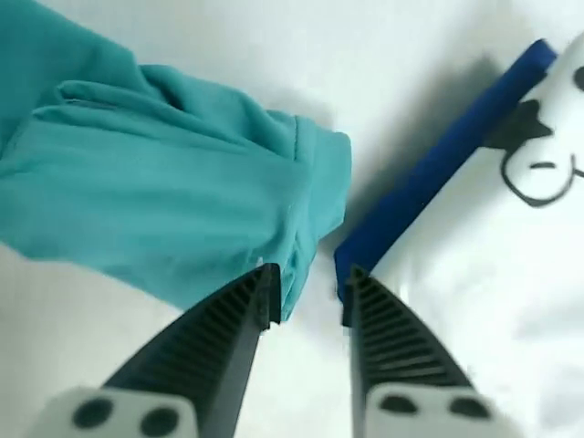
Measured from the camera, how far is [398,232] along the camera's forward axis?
0.185 meters

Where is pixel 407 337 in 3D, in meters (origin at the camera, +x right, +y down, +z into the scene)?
(0.028, 0.028, 0.095)

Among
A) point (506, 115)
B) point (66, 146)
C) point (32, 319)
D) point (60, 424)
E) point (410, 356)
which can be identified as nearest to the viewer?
point (60, 424)

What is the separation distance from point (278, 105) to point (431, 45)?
0.239 feet

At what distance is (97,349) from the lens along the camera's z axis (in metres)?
0.227

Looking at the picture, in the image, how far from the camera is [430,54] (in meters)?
0.187

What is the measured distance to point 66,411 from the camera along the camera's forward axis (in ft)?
0.231

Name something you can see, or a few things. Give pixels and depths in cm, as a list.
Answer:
- dark blue folded shirt (439, 169): 18.2 cm

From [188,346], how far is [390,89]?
14.8cm

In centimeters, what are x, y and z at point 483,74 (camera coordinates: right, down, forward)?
(9.0, -6.3, 19.0)

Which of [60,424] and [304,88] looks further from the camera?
[304,88]

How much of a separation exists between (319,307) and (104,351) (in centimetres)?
12.0

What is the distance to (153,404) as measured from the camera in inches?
2.87

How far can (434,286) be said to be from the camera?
0.536 ft

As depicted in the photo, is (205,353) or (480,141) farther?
(480,141)

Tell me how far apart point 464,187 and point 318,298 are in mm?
97

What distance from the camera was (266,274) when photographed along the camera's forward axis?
127 mm

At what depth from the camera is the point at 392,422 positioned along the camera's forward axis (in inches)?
2.75
